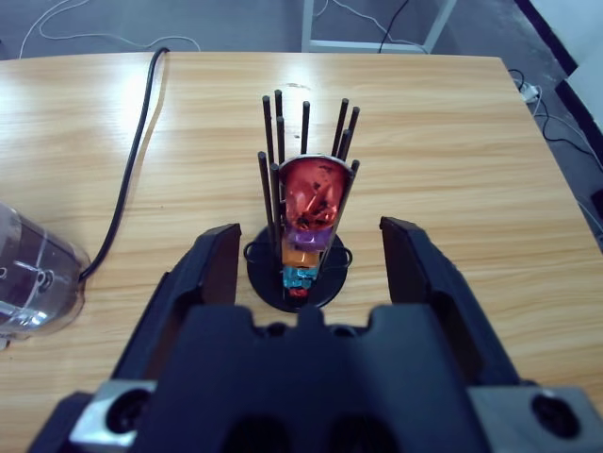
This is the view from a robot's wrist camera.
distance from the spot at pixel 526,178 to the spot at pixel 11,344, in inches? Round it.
Looks like 25 in.
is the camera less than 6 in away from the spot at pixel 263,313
no
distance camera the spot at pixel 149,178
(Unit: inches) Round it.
About 13 in.
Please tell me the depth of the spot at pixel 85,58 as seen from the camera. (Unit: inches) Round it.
Its depth is about 16 in.
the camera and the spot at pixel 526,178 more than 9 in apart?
yes
